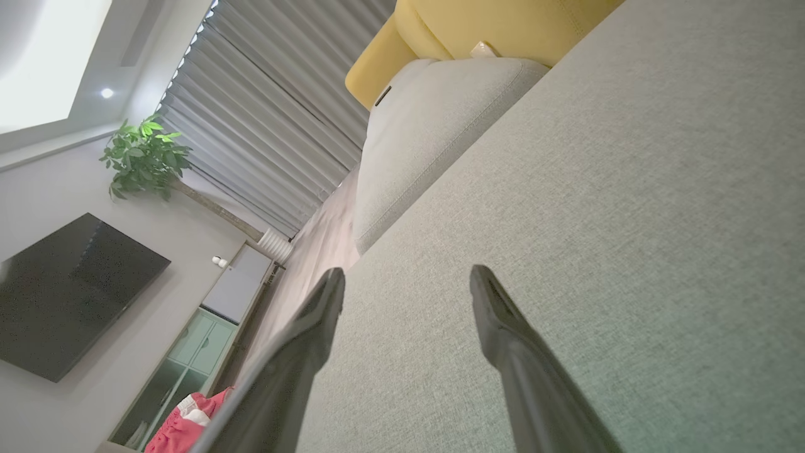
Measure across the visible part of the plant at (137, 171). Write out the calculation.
Real size ≈ 77.1 cm
Edges: (121, 198), (164, 131)
Apparent size = √((164 − 121)² + (198 − 131)²) = 80 px
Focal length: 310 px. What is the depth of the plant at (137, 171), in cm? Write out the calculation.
Distance = focal length × real size / apparent size = 310 × 77.1 / 80 = 298.8 cm
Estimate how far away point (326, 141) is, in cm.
376.5
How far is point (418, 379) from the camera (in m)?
0.225
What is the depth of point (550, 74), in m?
0.369
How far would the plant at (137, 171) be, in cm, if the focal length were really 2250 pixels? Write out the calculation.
Distance = focal length × real size / apparent size = 2250 × 77.1 / 80 = 2168.4 cm
